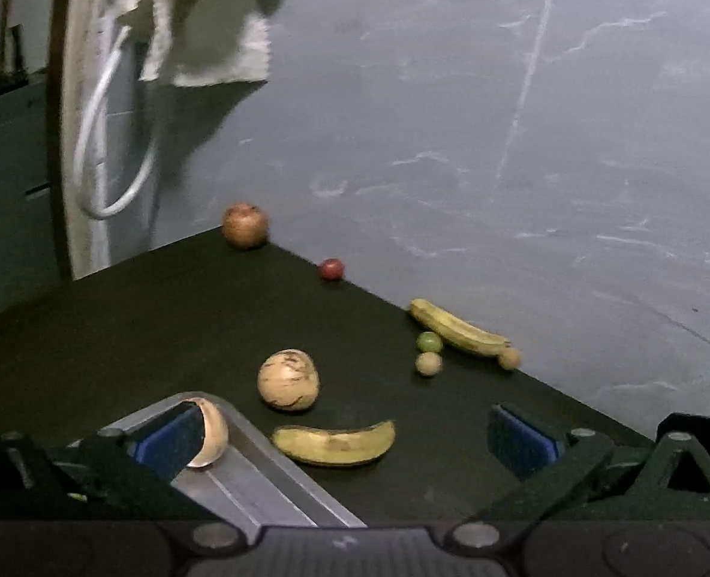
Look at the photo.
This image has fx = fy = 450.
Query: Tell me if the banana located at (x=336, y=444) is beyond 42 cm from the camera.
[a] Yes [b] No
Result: b
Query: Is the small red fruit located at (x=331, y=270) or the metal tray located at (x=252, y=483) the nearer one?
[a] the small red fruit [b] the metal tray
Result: b
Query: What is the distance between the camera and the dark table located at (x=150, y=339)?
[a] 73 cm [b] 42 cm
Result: b
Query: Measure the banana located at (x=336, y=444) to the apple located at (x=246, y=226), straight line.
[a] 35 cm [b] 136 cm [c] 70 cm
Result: a
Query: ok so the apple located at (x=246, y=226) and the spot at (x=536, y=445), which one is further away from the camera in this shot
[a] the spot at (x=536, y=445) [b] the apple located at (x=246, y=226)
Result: b
